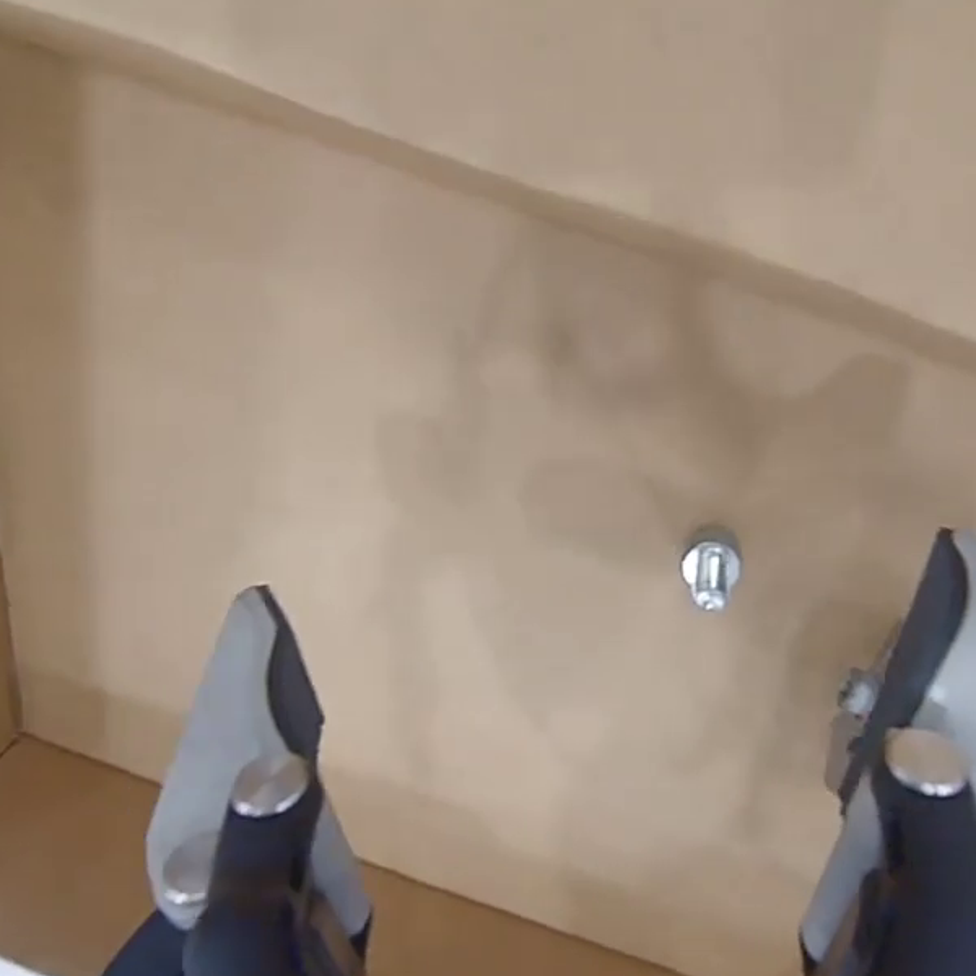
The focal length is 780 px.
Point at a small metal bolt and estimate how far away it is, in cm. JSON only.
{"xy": [714, 576], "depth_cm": 16.7}
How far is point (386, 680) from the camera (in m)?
0.205
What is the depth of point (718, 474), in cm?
16.3
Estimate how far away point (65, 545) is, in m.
0.198
